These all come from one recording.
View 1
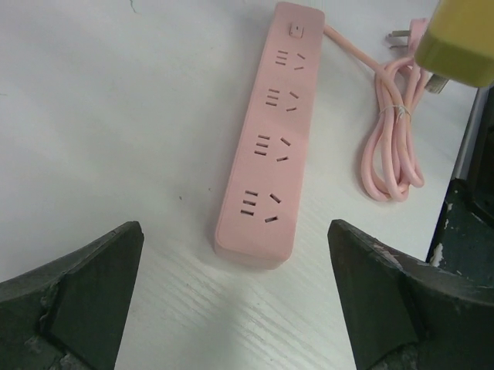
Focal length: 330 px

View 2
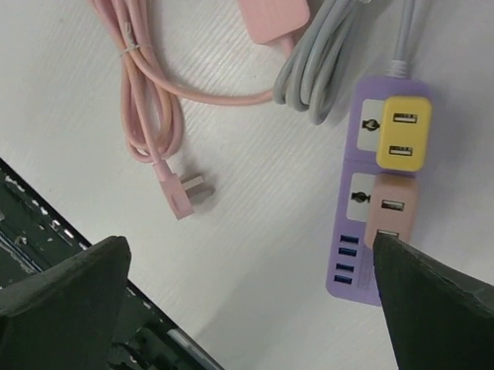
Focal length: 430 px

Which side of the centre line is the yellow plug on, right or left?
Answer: right
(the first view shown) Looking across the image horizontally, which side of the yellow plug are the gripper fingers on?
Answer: left
